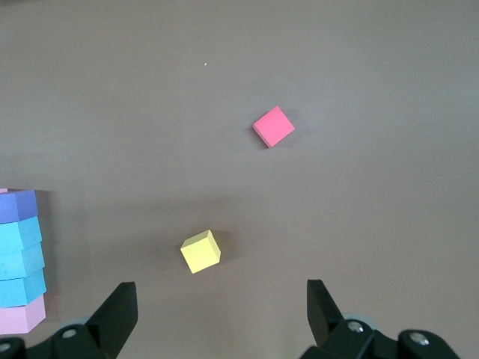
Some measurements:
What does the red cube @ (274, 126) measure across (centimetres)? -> approx. 6.5 cm
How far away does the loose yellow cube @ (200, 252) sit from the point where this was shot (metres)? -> approx. 0.599 m
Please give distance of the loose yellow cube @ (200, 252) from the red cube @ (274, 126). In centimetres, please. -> approx. 29.8 cm
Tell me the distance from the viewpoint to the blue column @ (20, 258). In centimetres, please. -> approx. 59.8 cm
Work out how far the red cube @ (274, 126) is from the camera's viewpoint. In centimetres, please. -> approx. 57.8 cm
